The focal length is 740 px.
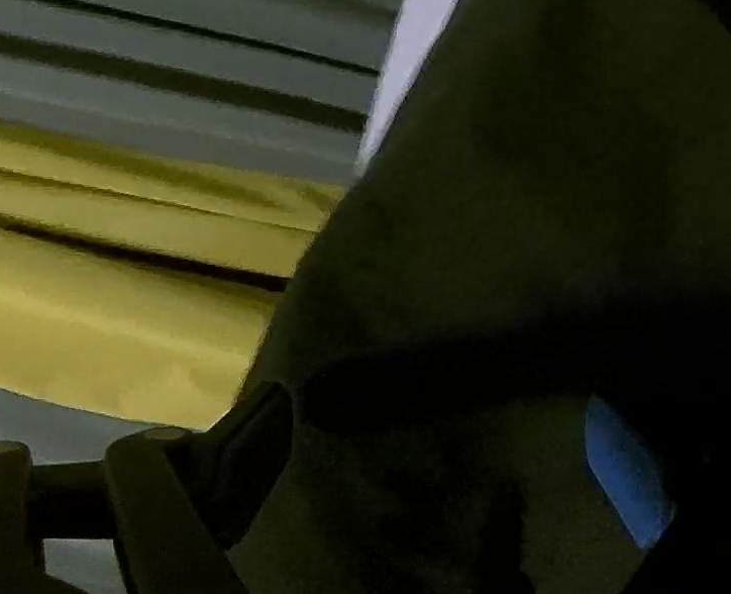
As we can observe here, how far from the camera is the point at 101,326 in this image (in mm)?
985

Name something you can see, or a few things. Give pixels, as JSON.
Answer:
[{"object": "pants", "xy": [729, 144]}]

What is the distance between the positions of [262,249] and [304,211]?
0.269 ft

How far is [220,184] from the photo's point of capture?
1.053 meters

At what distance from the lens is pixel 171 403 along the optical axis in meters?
1.054

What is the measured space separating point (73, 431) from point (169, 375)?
7.43 inches

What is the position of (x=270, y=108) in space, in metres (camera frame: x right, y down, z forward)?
(-0.138, -0.264, 1.041)

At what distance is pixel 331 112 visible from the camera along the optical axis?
3.482ft

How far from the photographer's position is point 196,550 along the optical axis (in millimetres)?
74

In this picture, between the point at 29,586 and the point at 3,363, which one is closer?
the point at 29,586

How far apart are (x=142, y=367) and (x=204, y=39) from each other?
0.461 m

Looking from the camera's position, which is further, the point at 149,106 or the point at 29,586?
the point at 149,106

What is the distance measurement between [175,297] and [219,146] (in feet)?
0.722

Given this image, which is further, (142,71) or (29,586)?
(142,71)

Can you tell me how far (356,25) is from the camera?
102.7 cm

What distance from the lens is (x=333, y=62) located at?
1.037m

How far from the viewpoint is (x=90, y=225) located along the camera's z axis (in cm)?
98.8

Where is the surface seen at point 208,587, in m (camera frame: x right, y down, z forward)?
(-0.015, 0.028, 0.067)
